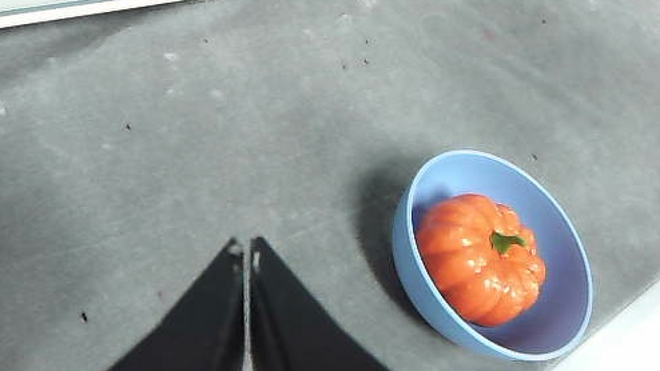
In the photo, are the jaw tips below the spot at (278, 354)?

No.

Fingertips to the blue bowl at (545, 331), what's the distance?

I'd put it at 334 millimeters.

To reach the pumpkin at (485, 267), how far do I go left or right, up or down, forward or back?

Shift 143 millimeters right, 147 millimeters down and 208 millimeters forward.

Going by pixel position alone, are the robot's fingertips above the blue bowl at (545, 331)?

Yes.

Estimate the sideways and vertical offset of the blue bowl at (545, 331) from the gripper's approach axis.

In the gripper frame, pointing the fingers straight at the blue bowl at (545, 331) calls for a shift of 184 millimeters right and 191 millimeters down.

